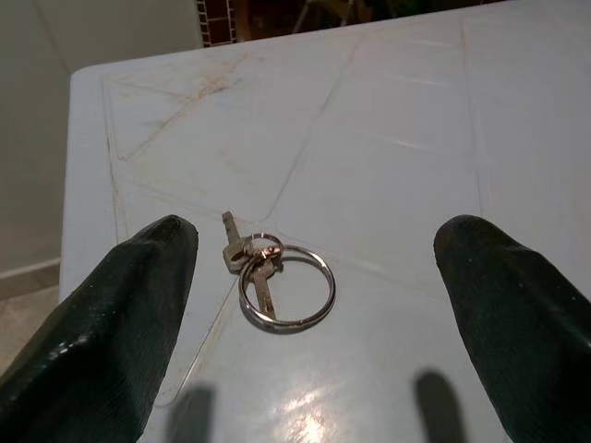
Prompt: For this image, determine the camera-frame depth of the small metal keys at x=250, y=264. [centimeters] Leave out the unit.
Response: 17.6

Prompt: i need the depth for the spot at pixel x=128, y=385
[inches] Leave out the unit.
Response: 2.5

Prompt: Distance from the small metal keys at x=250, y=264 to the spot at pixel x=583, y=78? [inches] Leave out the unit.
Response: 13.2

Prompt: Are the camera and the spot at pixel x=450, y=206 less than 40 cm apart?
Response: Yes.

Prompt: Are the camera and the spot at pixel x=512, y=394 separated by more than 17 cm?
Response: No.

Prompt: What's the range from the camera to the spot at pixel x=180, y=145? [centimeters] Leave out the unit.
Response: 25.6

